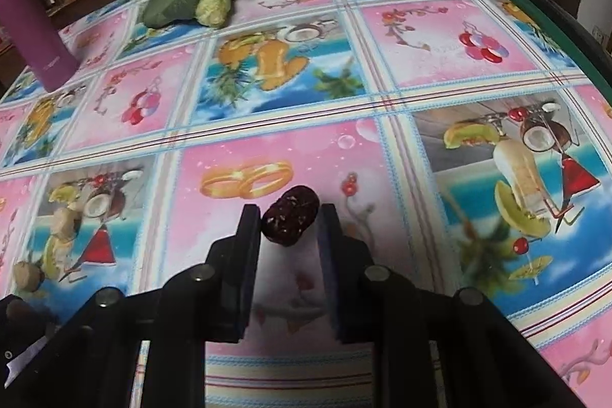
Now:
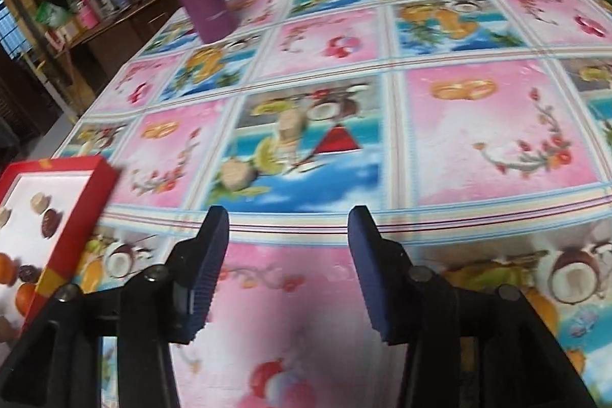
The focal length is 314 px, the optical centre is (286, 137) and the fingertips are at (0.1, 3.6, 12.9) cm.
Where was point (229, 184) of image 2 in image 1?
[21, 285]
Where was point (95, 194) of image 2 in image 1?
out of view
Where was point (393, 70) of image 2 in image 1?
[172, 148]
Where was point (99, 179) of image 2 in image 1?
out of view
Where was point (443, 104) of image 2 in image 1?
[210, 206]
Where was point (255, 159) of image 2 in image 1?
[43, 258]
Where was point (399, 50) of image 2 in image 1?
[191, 113]
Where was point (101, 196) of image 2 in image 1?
out of view
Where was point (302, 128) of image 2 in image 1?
[75, 228]
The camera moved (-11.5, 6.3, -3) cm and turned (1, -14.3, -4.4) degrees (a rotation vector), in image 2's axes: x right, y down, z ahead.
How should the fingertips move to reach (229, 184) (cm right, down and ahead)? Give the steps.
Match in image 1: (21, 285)
Lens distortion: too large to triangulate
Depth by eye ≈ 21.0 cm
Right of the camera = (x − centre x) × depth / focal length = (229 − 286) × 21.0 / 314 = -3.8 cm
Down from the camera = (y − centre y) × depth / focal length = (184 − 137) × 21.0 / 314 = 3.1 cm
From the fingertips = (right, down, depth) − fingertips = (-3.8, 3.1, 21.0) − (0.1, 3.6, 12.9) = (-3.9, -0.5, 8.1) cm
Would closing now pinch that exact spot? no
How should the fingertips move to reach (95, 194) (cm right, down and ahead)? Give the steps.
Match in image 1: out of view, so can't triangulate
Depth by eye ≈ 24.9 cm
Right of the camera ≈ -17.7 cm
Down from the camera ≈ 5.3 cm
From the fingertips = (right, down, depth) − fingertips = (-17.7, 5.3, 24.9) − (0.1, 3.6, 12.9) = (-17.8, 1.7, 12.0) cm
Would closing now pinch that exact spot? no
